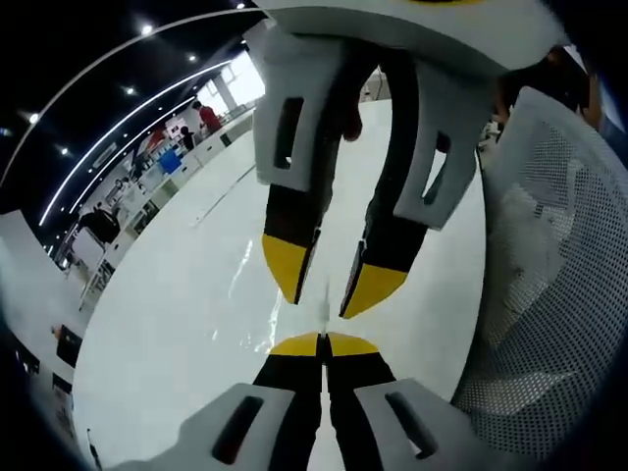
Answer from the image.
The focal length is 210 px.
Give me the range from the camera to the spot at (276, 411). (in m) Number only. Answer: 0.045
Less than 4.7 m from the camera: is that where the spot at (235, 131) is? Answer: Yes.
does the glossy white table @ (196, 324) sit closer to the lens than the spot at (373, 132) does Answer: Yes.
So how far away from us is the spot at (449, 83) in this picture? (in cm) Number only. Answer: 4.5
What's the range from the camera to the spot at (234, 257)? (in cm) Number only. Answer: 32.1
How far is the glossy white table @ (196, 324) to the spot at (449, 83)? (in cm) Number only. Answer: 35.6
